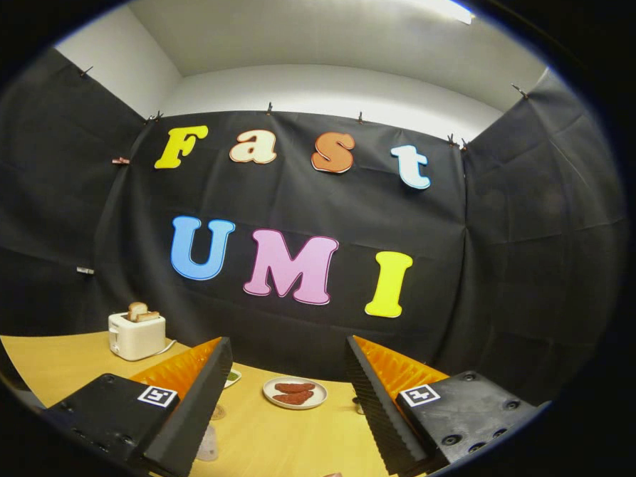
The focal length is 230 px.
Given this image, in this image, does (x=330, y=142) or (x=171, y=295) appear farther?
(x=330, y=142)

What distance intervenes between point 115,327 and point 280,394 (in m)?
0.58

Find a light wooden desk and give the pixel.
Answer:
(273,442)

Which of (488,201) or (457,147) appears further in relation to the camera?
(457,147)

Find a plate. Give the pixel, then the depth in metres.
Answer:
(293, 393), 0.545 metres

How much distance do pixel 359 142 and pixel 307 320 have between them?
968 millimetres

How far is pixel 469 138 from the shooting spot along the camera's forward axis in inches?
46.13

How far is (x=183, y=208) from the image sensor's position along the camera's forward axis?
38.24 inches

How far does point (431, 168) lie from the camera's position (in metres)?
1.03

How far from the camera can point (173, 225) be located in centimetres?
95.1

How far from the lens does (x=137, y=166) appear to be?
1.05 meters

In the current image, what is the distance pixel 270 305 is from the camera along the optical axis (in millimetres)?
861

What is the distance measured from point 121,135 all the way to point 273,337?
5.328 ft

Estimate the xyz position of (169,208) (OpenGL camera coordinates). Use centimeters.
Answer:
(-72.2, 17.4, -97.4)

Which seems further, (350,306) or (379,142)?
(379,142)

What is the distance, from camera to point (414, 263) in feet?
2.94

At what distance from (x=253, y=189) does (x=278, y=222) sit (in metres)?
0.22

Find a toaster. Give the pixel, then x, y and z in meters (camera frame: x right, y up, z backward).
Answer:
[138,334], at (-0.566, -0.357, -0.520)

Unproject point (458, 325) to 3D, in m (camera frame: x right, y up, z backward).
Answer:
(0.588, -0.399, -0.769)

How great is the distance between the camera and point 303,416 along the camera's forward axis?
43.2 cm
